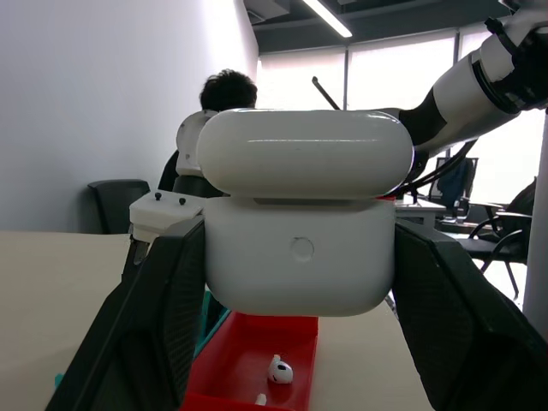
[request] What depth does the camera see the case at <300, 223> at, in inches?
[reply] 3.4
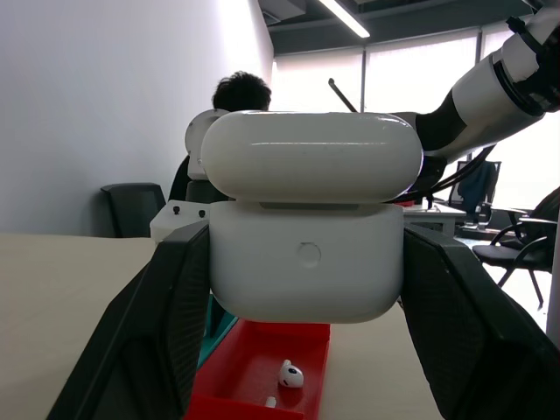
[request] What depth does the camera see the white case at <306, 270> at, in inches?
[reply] 3.4
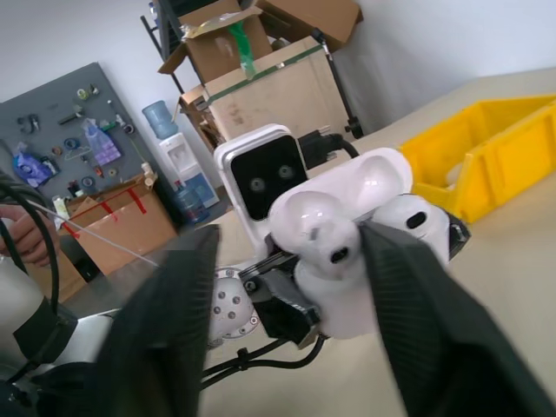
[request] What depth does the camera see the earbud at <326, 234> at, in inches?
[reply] 3.9
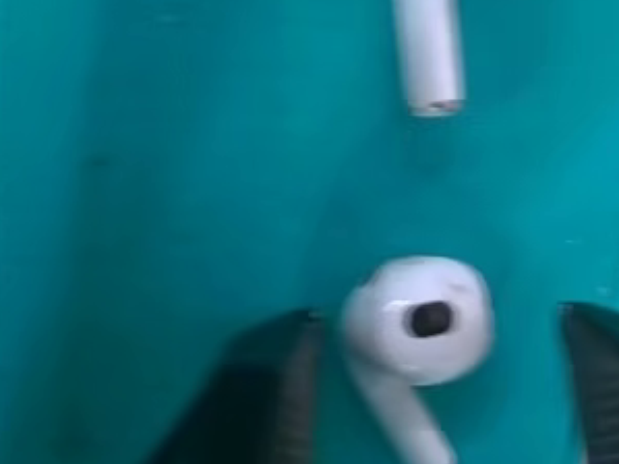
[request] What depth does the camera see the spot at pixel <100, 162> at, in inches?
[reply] 4.2
